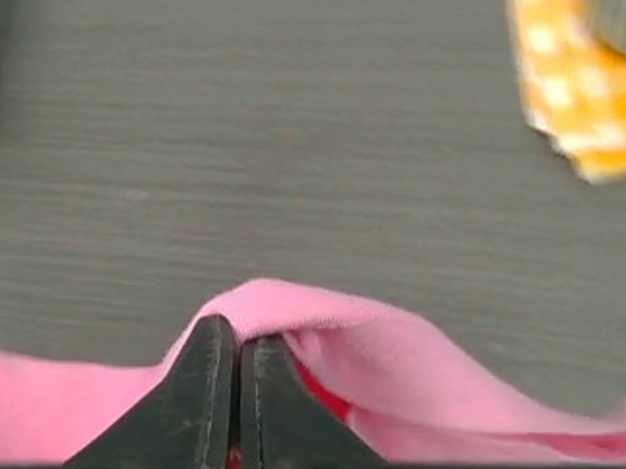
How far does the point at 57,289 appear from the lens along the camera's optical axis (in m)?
0.59

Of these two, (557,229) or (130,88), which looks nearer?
(557,229)

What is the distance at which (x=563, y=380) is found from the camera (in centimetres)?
48.9

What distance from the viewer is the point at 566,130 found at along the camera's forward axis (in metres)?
0.54

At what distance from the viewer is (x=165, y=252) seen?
58.5 cm

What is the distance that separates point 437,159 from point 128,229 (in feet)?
0.81

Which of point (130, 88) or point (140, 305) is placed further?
point (130, 88)

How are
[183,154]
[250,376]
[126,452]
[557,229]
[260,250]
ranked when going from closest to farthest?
1. [126,452]
2. [250,376]
3. [557,229]
4. [260,250]
5. [183,154]

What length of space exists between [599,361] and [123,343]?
1.084ft

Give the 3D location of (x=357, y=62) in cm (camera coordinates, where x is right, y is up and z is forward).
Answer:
(3.5, 13.8, 61.8)

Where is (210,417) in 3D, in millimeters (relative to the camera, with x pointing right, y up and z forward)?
(-13, -23, 93)

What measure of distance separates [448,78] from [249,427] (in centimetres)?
53.4

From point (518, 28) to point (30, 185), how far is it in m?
0.42

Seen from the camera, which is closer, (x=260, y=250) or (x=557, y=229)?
(x=557, y=229)

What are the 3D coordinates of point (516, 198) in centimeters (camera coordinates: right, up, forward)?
(14.1, 2.5, 54.5)

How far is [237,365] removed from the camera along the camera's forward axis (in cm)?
11.8

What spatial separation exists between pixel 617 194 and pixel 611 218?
0.02 m

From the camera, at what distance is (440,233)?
0.55 meters

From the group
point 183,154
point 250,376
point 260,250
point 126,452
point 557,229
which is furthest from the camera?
point 183,154

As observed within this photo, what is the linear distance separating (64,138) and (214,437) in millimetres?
609

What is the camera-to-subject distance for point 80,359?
56.2cm

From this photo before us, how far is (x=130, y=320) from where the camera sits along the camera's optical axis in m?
0.57

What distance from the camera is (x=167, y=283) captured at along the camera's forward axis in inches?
22.59
